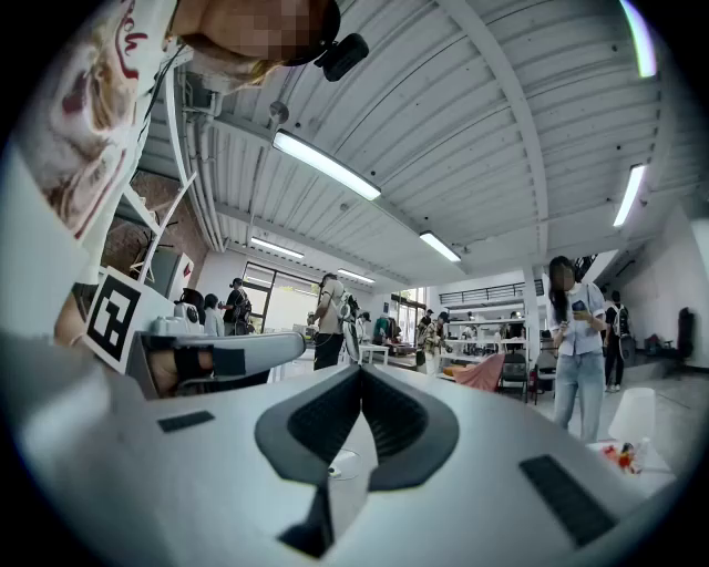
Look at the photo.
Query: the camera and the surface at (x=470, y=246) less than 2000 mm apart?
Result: Nope.
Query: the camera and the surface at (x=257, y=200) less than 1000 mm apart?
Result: Nope.
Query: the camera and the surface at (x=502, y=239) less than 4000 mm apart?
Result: Yep.
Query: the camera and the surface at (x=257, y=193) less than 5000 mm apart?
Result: Yep.
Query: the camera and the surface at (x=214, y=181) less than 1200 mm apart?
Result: Nope.
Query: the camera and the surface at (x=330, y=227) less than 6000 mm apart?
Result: Yep.
